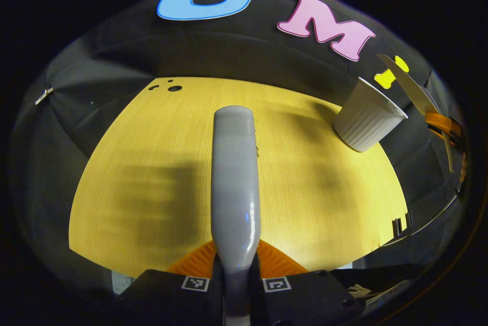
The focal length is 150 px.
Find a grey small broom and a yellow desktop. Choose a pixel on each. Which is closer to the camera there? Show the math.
Grey small broom: pixel (234, 186), depth ≈ 11.1 cm
Yellow desktop: pixel (146, 196), depth ≈ 23.9 cm
Depths: 11.1 < 23.9
Closer: grey small broom
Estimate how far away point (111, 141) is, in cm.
28.1
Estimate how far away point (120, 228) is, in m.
0.194
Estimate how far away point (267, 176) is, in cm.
31.0
